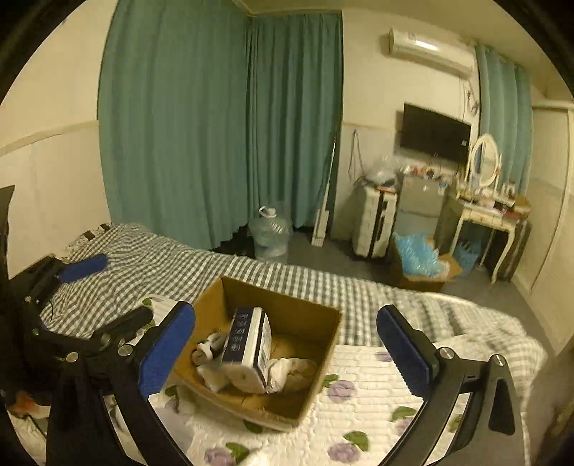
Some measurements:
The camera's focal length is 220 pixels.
### Does the point at 213,68 or the white-and-navy tissue pack at pixel 247,344 sit farther from the camera?
A) the point at 213,68
B) the white-and-navy tissue pack at pixel 247,344
A)

### Need the closer of the point at 338,147 and the point at 461,287 to the camera.
A) the point at 461,287
B) the point at 338,147
A)

### Which is the closer of the two, the brown cardboard box at pixel 287,305 or the point at 240,224?
A) the brown cardboard box at pixel 287,305
B) the point at 240,224
A)

### Can you tell if the point at 197,274 is closer to the camera than the point at 398,265?
A) Yes
B) No
A)

### Is the point at 321,77 less than 4 metres away from where the picture was taken?
A) No
B) Yes
B)

### How much is the distance from the brown cardboard box at pixel 287,305 to the point at 398,265?
A) 2.72 metres
B) 1.34 metres
B)

